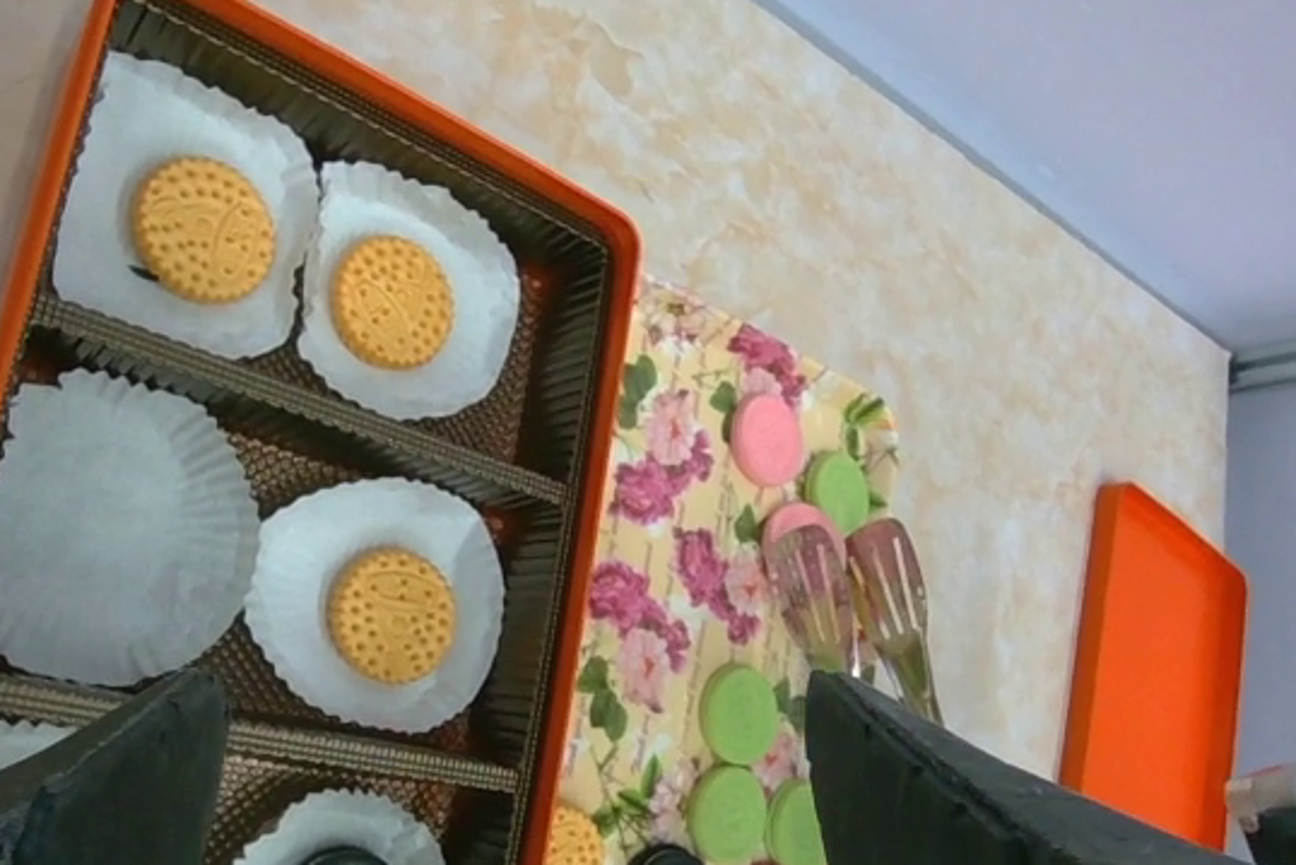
1. Moving the flowered tray at (682, 613) horizontally to reach the orange cookie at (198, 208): right or left? Format: JSON
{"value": "left"}
2. is the orange cookie less than 5 inches across
Format: JSON
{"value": true}
3. The flowered tray at (682, 613) won't move. To reach it, does the orange cookie go up or down in the image? Format: JSON
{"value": "down"}
